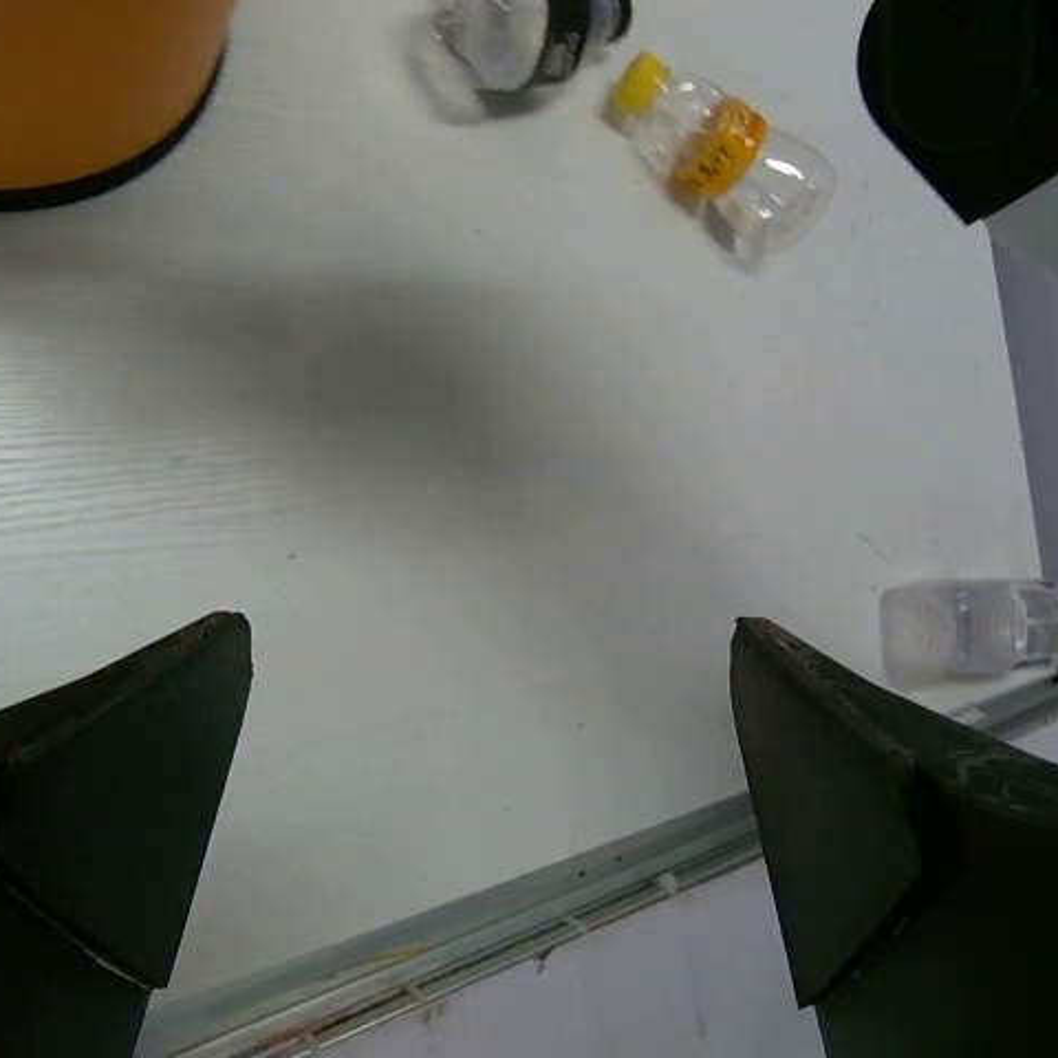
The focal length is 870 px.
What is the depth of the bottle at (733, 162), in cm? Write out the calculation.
Actual span: about 15.0 cm
Endpoints: (632, 61), (804, 233)
Span in the image = sqrt((804 - 632)^2 + (233 - 61)^2) = 243 px
Depth = focal length * actual span / span in the image = 870 * 15.0 / 243 = 53.7 cm
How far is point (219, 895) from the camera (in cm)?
37.0
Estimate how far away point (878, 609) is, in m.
0.62
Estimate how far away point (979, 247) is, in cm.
73.1
